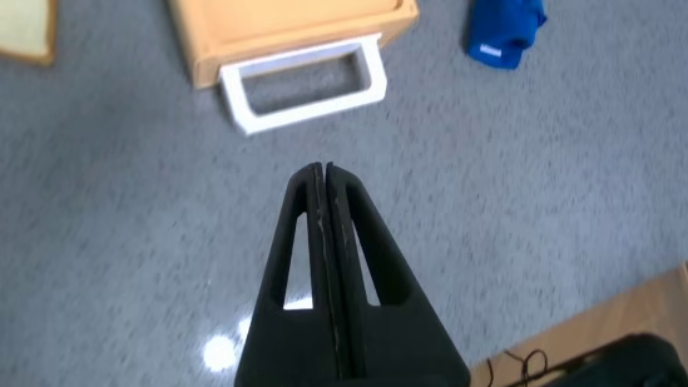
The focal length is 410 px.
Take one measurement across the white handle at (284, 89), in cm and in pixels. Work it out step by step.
Real size ≈ 14.7 cm
Opposite edges: (227, 102), (383, 67)
Size in pixels = √((383 - 227)² + (102 - 67)²) = 160 px
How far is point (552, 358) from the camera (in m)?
0.526
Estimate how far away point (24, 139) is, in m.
0.337
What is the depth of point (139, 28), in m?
0.363
